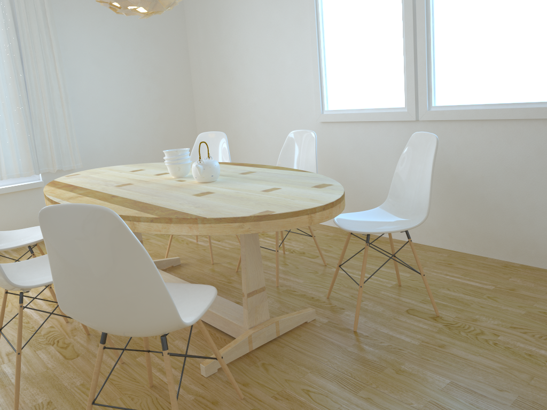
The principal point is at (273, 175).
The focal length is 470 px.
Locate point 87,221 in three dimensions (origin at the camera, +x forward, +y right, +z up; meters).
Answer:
(1.26, -0.50, -0.12)

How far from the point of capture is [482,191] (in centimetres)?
303

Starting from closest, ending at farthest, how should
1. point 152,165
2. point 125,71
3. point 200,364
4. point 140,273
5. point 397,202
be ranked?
1. point 140,273
2. point 200,364
3. point 397,202
4. point 152,165
5. point 125,71

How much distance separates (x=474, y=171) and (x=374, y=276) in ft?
3.09

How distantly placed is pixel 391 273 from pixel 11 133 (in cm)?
327

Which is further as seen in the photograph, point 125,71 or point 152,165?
point 125,71

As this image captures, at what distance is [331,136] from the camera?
3.89 m

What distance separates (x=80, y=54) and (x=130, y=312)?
3.70 metres

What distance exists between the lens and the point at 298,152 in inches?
127

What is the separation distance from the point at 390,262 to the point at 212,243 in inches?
56.9

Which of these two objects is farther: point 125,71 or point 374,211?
point 125,71

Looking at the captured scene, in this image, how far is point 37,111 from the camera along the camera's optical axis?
416 cm

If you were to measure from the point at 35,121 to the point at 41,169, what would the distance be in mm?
421

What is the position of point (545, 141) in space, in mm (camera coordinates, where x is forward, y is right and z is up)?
(2706, 1555, 195)

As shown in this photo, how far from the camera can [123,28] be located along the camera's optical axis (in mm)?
4698

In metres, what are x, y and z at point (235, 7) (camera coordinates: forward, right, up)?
(4.51, -0.36, 1.60)

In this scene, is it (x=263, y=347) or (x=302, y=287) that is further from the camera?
(x=302, y=287)

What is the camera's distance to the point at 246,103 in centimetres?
463

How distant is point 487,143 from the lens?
2.95 metres

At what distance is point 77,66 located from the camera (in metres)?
4.43

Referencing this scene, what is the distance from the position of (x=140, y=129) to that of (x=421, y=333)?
3.61 m

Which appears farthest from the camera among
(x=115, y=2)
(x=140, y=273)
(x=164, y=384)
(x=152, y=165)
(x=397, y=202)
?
(x=152, y=165)

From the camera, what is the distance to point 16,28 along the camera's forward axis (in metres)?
4.03
